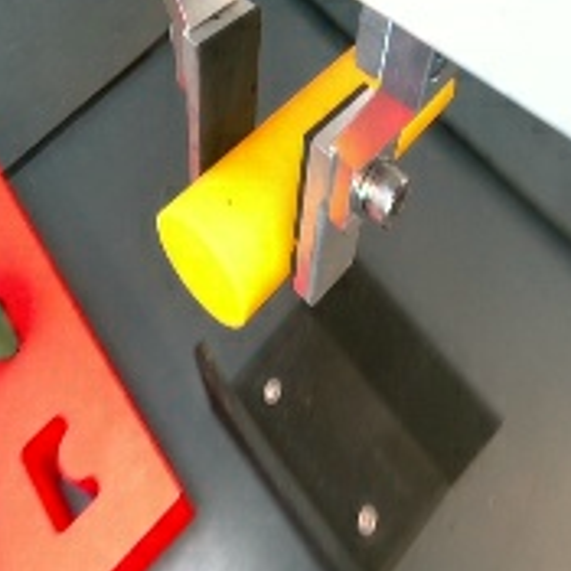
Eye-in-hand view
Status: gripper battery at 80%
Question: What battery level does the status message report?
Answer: 80%

Question: what depth is the held peg at (239, 216) at
In centimeters, please.
Answer: 13.6

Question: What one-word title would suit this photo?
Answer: Gripping

Question: What is the depth value of the surface at (409, 435), in centimeters?
Answer: 30.0

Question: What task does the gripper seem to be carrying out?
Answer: It seems to be picking up a rounded object from a holder or placing it there.

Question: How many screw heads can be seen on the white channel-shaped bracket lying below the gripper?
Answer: Two screw heads can be seen, but the channel-shaped bracket is black, not white.

